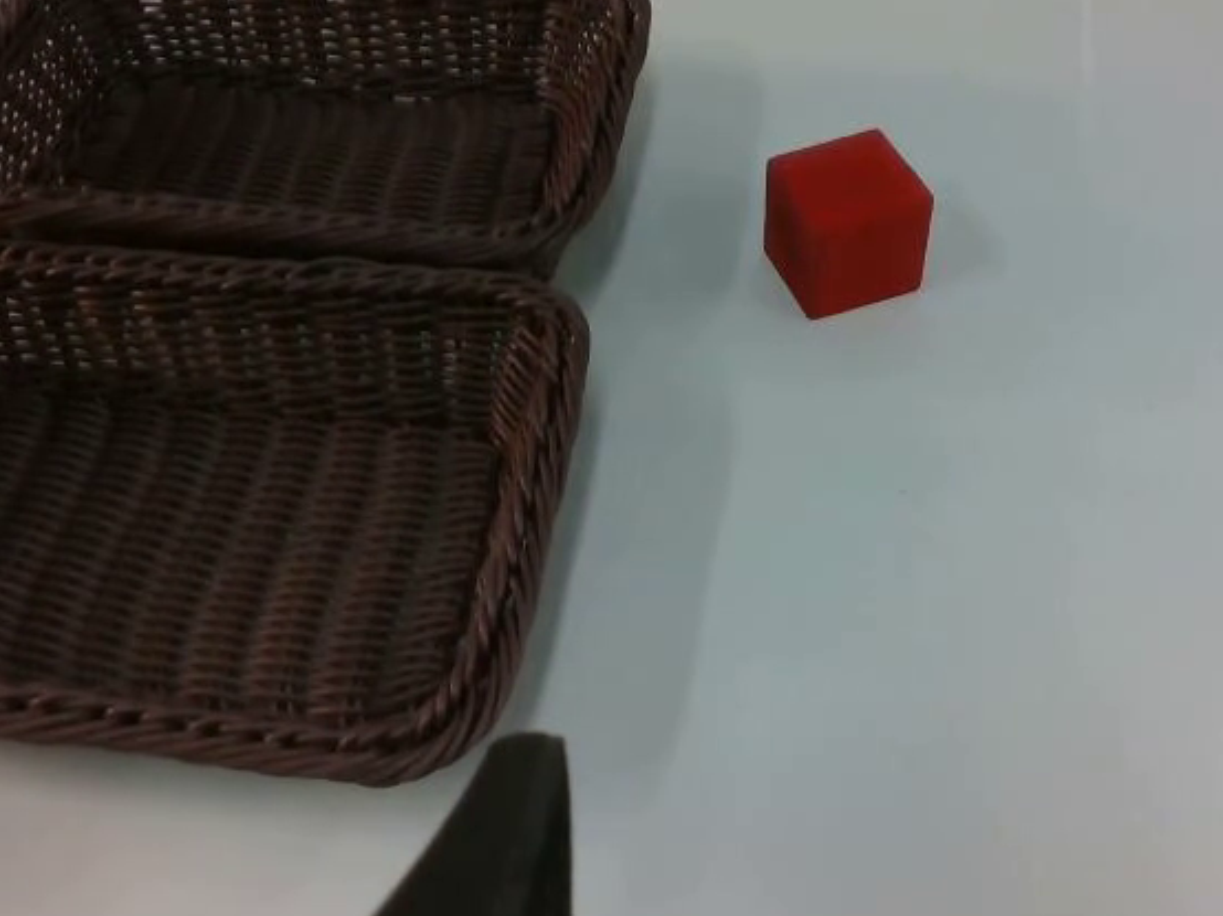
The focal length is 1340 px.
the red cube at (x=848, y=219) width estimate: 0.073 meters
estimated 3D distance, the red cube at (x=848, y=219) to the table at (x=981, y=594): 0.152 meters
